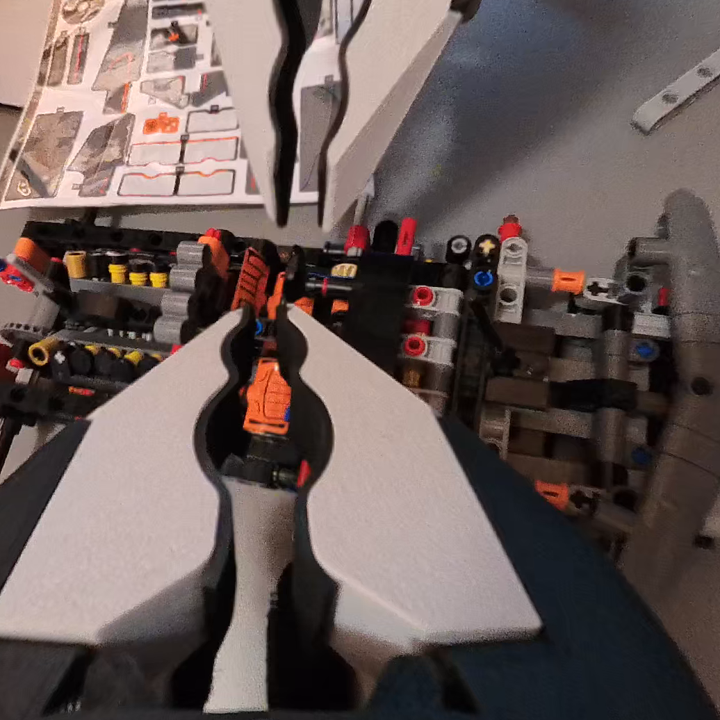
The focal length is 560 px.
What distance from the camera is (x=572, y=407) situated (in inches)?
7.05

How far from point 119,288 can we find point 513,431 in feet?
0.452

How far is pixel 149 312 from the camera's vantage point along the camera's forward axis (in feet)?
0.573

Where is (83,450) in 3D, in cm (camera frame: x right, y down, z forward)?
(-4.4, 1.4, 8.2)

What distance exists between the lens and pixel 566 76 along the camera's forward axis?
0.238 metres

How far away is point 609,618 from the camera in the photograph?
70 mm

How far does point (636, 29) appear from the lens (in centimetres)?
24.3

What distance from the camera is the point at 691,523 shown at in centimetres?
14.7

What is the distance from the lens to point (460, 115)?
0.771ft

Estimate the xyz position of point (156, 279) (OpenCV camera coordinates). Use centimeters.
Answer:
(-7.0, -2.7, 18.1)

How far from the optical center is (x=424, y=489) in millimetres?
84
